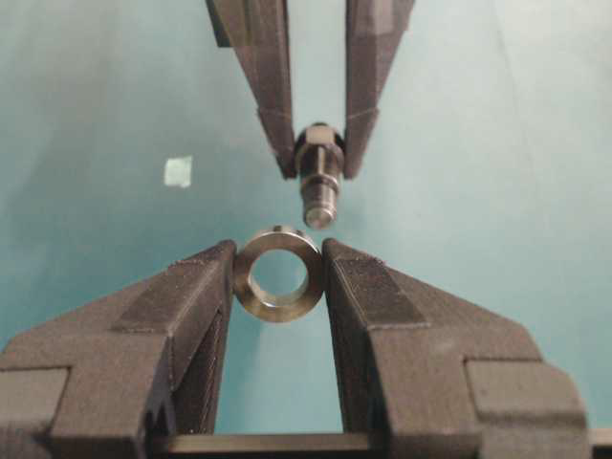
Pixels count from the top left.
For the spot at pixel (x=513, y=170) and the spot at pixel (x=601, y=370), how much farther from the camera is the first? (in inches) Answer: 1.8 inches
For the spot at pixel (x=555, y=65) and the spot at pixel (x=208, y=119), how much farther from the camera is the first? (in inches) Answer: 2.1 inches
For the spot at pixel (x=433, y=54) and the spot at pixel (x=266, y=370), how much farther from the camera is the first? (in inches) Answer: 3.6 inches
How distant is the spot at pixel (x=433, y=54) from the spot at pixel (x=266, y=370)? (in inches) Answer: 8.1 inches
distance camera the spot at pixel (x=471, y=131)
(in inches) Answer: 12.8 inches
Say how far the spot at pixel (x=513, y=170) is from the spot at pixel (x=555, y=65). (in inches) Answer: 3.6 inches
